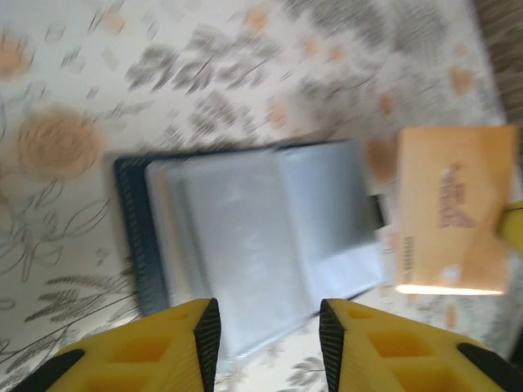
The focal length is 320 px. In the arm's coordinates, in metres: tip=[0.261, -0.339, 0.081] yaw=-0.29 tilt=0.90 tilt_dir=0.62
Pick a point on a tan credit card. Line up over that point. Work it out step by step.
Tan credit card: pixel (456, 169)
Spot straight below the gripper: (190, 298)
Gap right in the image ≈ 0.107 m
Gap up in the image ≈ 0.058 m
Image right, in the arm's axes = (cos(yaw), sin(yaw)) = (cos(-0.29), sin(-0.29)) = (0.958, -0.286)
Image up, in the arm's axes = (-sin(yaw), cos(yaw)) = (0.286, 0.958)
Move = gap right × image right + gap up × image up = 0.107 × (0.958, -0.286) + 0.058 × (0.286, 0.958) = (0.119, 0.025) m
Target = tip + move = (0.261, -0.339) + (0.119, 0.025) = (0.380, -0.314) m
Distance to move = √(0.119² + 0.025²) = 0.122 m
Lined up before the move (within 0.02 m)? 0.122 ≥ 0.02, so no
